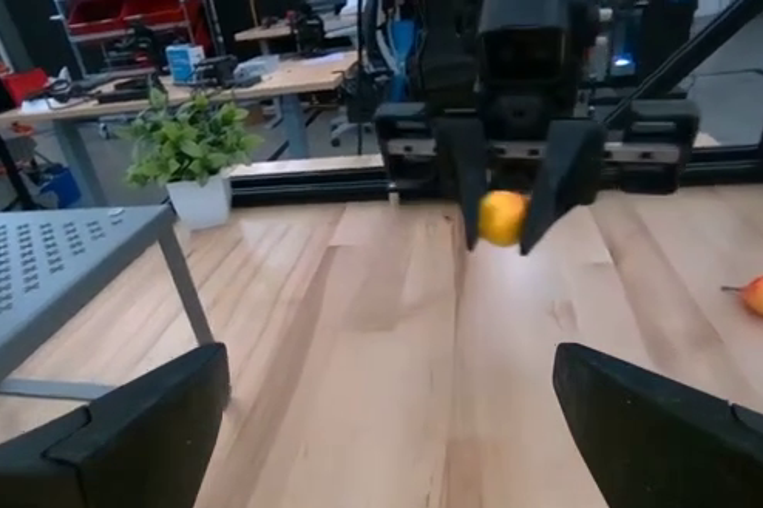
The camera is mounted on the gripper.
<question>Tell me how far into the scene the fruit at (505, 203) sits, measured from the camera. A rough figure will do. Tell me briefly.</question>
<answer>The depth of the fruit at (505, 203) is 272 millimeters.</answer>
<question>Estimate the fruit at (505, 203)'s real width, not how big it looks in the image. A rough figure will do. Tell me briefly.</question>
<answer>The fruit at (505, 203) has a width of 23 millimeters.</answer>
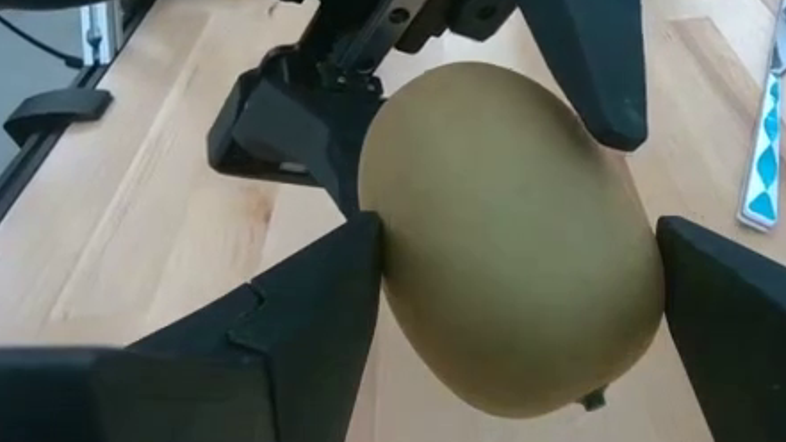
<question>Tell me how far into the scene the olive-brown oval fruit sits, measured from the camera. A rough figure will do. Tell me briefly.</question>
<answer>The depth of the olive-brown oval fruit is 87 millimeters.</answer>
<question>Estimate the olive-brown oval fruit's real width, not how big it looks in the image. A rough figure will do. Tell me briefly.</question>
<answer>The olive-brown oval fruit has a width of 47 millimeters.</answer>
